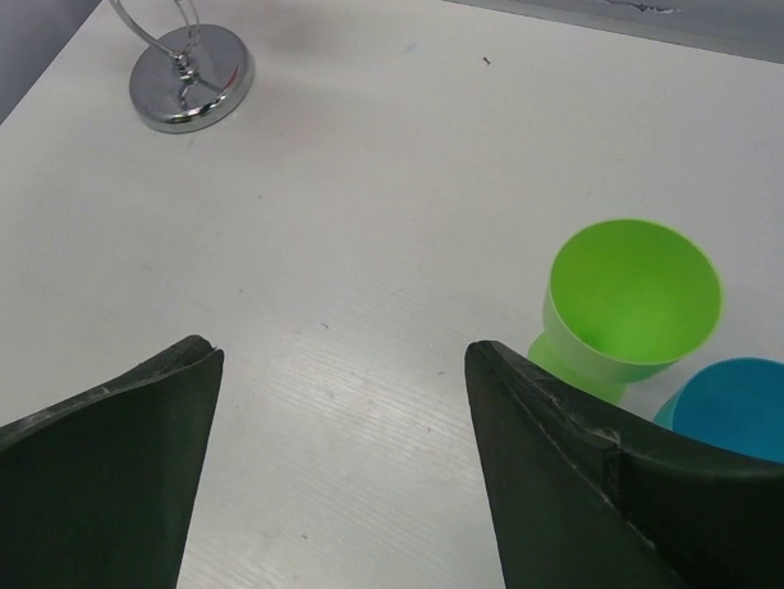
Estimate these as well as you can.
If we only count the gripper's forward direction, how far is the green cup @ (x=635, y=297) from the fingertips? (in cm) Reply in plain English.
Along the gripper's pointing direction, the green cup @ (x=635, y=297) lies ahead of the fingertips by 12.2cm.
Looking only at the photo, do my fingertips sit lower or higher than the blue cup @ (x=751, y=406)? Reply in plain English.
In the photo, the fingertips appear higher than the blue cup @ (x=751, y=406).
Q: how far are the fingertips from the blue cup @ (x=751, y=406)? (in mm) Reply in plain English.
The blue cup @ (x=751, y=406) sits 263mm from the gripper's fingertips.
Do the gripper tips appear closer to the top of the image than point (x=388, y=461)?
Yes.
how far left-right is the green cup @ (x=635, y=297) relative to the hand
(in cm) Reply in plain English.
Compared with the fingertips, the green cup @ (x=635, y=297) sits off to the side by 17.4cm right.
